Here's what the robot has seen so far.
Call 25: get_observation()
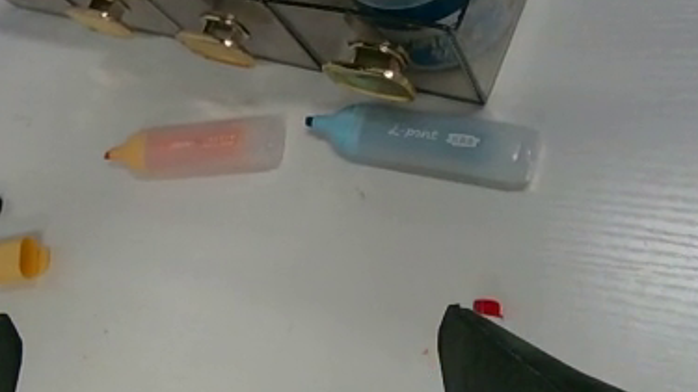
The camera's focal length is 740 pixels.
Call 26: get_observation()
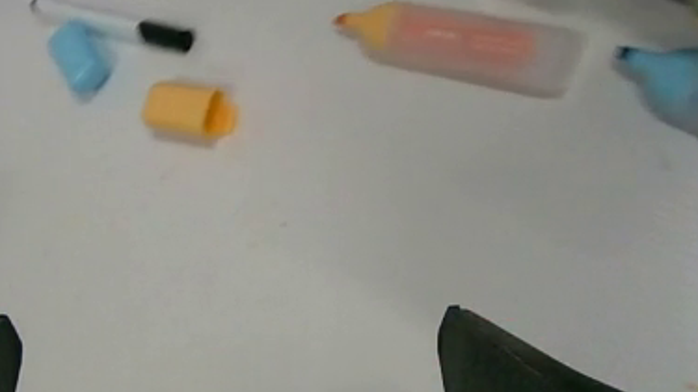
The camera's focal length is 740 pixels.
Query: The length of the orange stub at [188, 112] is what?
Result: around 4.6 centimeters
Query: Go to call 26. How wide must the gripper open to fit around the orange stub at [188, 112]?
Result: around 2.5 centimeters
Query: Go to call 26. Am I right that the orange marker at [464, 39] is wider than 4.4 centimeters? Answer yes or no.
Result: no
